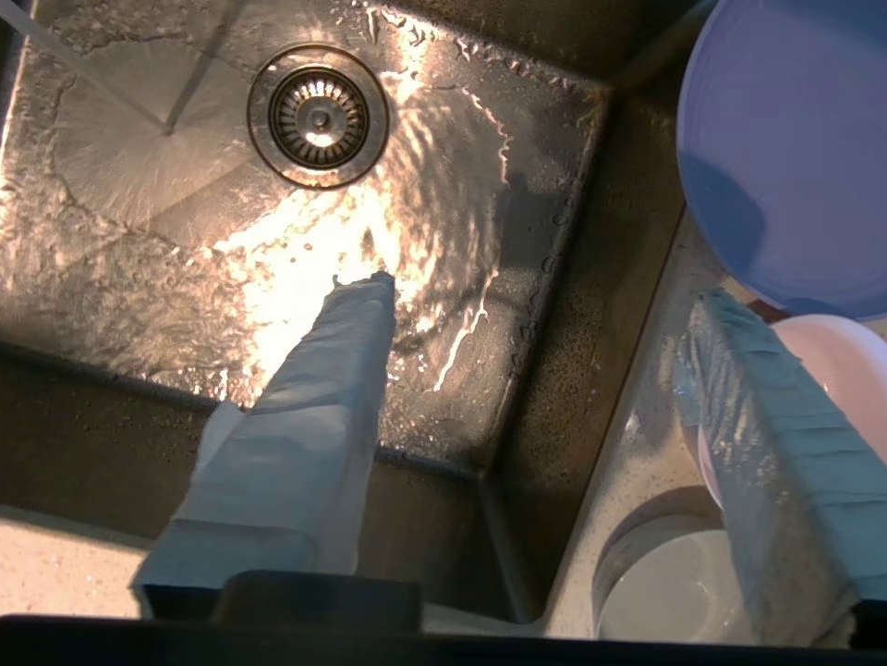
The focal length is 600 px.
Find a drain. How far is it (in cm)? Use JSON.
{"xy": [317, 98], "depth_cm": 52.2}
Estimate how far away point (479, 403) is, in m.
0.584
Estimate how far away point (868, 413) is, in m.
0.334
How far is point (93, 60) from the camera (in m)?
0.490
